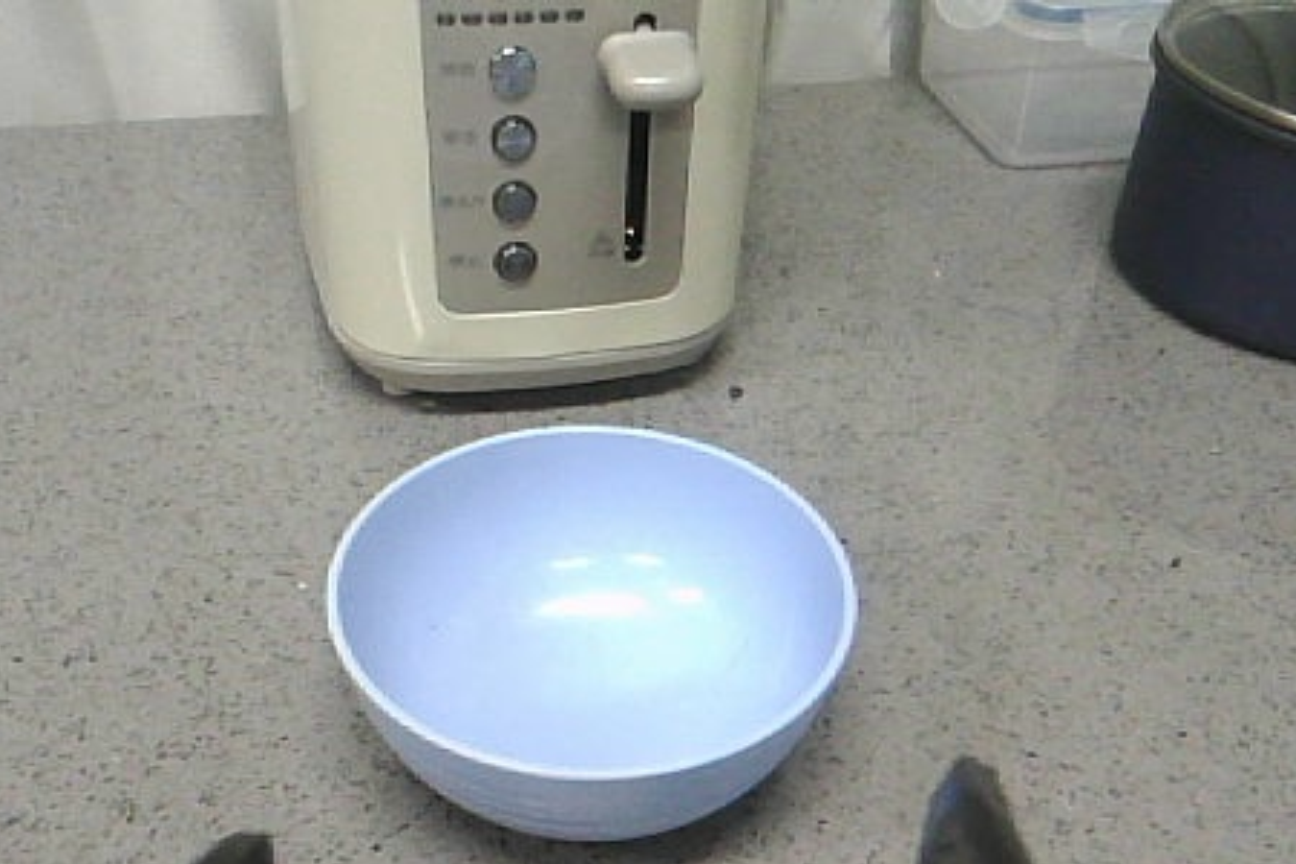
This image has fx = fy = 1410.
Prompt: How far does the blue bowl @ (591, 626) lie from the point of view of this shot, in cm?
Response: 40.8 cm

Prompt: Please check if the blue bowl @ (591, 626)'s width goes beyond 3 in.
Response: yes

